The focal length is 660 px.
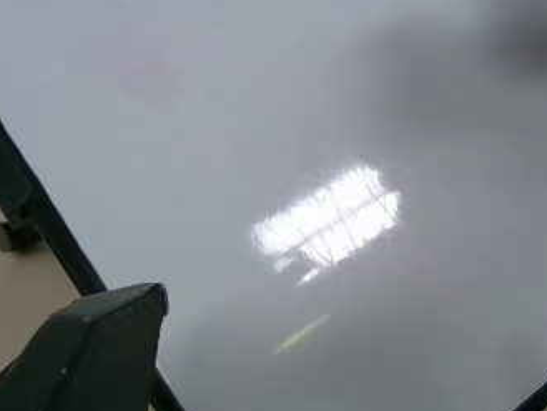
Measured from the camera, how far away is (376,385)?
0.482 feet

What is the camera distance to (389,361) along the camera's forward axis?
14.9 cm

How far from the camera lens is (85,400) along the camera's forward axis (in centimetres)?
7.2

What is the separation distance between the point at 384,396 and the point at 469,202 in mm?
56

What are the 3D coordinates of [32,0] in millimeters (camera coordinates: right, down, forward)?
(-59, -50, 170)

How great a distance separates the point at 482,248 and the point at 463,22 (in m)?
0.068

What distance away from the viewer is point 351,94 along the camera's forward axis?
175 millimetres

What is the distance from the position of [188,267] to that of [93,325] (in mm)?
73

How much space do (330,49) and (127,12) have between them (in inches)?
2.08

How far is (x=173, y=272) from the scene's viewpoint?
15.0 centimetres

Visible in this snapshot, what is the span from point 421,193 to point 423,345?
0.039 metres

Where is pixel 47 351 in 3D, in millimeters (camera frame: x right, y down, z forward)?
(-25, 16, 73)

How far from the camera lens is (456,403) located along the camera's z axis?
0.486 ft

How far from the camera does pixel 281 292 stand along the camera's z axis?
15.2 cm

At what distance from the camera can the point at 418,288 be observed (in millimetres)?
157

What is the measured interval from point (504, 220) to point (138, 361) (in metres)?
0.110

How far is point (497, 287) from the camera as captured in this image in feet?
0.526

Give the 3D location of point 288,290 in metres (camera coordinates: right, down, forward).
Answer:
(0.004, 0.020, 0.152)
